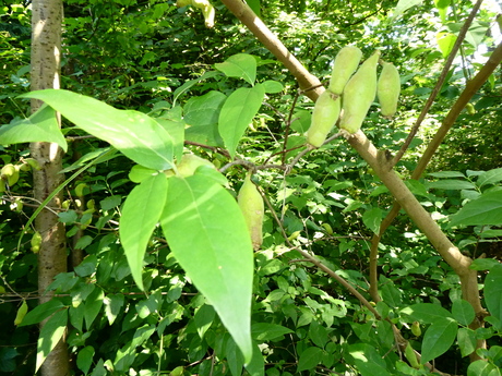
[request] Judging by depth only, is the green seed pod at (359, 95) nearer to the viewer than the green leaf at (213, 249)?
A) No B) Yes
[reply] A) No
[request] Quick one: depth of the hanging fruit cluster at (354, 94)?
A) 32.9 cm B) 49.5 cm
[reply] A) 32.9 cm
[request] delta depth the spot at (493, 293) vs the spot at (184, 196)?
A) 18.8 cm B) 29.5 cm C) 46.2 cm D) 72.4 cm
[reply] A) 18.8 cm
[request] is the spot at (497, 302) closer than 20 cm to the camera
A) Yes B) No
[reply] B) No
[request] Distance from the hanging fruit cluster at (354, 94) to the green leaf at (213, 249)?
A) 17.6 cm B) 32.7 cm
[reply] A) 17.6 cm
